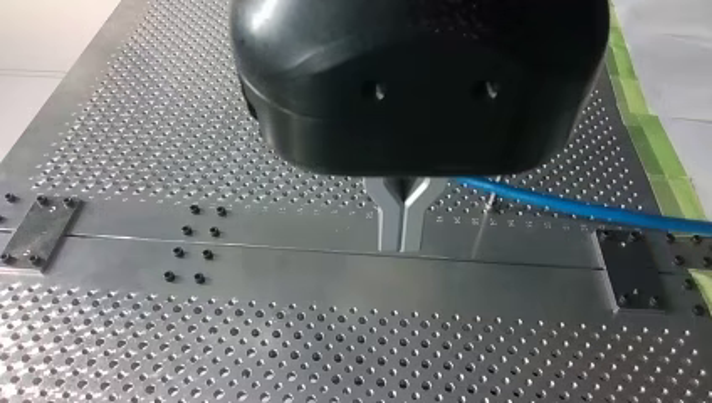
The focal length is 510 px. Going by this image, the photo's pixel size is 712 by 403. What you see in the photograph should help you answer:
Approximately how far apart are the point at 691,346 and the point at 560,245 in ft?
0.493

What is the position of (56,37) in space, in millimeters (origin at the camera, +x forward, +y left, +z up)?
(814, 486, 286)

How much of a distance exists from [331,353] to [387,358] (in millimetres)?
51

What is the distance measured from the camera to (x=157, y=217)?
1.867 feet

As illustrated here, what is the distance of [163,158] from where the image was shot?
63.1cm

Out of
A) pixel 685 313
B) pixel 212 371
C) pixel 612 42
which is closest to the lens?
pixel 212 371

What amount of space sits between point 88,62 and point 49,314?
431 millimetres

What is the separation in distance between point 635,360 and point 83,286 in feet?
1.752

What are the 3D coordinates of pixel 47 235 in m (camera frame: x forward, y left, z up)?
(0.546, 0.334, -0.020)

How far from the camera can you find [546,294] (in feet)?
1.688

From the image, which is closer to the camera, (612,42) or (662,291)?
(662,291)

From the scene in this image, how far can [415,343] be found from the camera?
47.7cm

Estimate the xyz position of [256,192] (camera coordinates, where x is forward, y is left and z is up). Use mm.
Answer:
(597, 124, 29)

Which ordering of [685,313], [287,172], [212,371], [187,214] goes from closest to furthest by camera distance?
[212,371], [685,313], [187,214], [287,172]

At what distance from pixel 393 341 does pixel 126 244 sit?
30.1 centimetres

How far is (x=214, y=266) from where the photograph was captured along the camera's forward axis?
1.736ft

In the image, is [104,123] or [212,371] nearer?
[212,371]

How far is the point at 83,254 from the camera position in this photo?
21.09 inches

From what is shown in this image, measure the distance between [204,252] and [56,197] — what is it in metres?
0.195

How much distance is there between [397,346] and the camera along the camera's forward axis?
47.4 cm

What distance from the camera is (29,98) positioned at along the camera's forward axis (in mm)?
714

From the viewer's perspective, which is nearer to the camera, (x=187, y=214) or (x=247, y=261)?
(x=247, y=261)

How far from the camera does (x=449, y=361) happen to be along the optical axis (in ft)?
1.529
